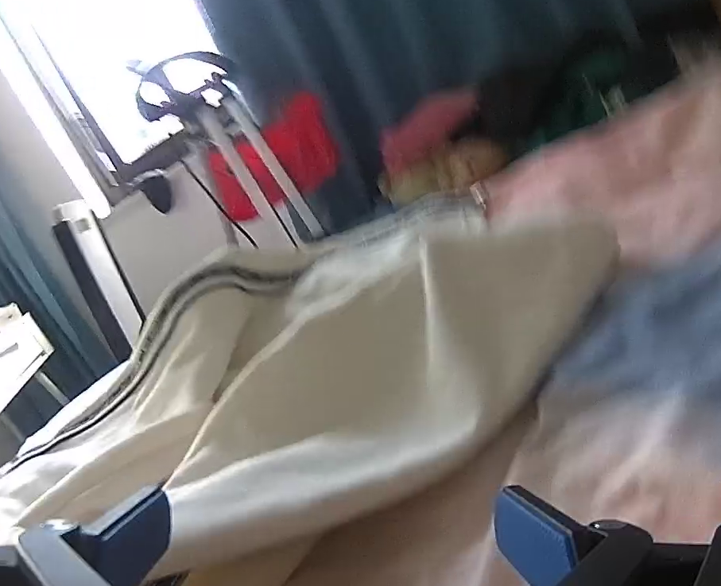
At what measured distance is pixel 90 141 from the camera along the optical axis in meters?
1.90

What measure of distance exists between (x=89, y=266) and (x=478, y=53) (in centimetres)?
115.8

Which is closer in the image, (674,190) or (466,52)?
(674,190)

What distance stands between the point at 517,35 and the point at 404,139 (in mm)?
474

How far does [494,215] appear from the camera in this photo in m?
0.56

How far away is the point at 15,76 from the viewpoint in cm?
177.4

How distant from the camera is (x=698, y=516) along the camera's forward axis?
0.20 m

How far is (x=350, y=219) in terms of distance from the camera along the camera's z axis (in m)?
1.60

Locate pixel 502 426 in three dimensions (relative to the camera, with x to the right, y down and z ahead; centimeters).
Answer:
(7.9, 7.2, 31.4)

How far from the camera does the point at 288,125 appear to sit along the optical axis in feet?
4.23

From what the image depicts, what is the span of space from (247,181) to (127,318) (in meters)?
0.43

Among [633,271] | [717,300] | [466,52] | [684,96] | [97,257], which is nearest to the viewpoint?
[717,300]

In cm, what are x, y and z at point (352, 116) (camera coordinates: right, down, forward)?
(-2.0, -51.0, 165.1)

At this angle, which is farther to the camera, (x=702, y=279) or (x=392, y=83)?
(x=392, y=83)

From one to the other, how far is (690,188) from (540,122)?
87.0cm

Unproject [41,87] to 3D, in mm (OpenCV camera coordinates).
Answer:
(-1134, -779, 1832)

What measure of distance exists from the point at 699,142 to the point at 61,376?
2.03 metres

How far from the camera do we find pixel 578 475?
256 mm

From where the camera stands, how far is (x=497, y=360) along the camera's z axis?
0.33 metres

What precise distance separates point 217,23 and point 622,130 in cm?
138.9

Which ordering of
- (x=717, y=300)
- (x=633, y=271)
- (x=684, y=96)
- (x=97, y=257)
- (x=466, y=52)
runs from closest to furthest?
1. (x=717, y=300)
2. (x=633, y=271)
3. (x=684, y=96)
4. (x=97, y=257)
5. (x=466, y=52)

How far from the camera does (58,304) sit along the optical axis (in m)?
1.89
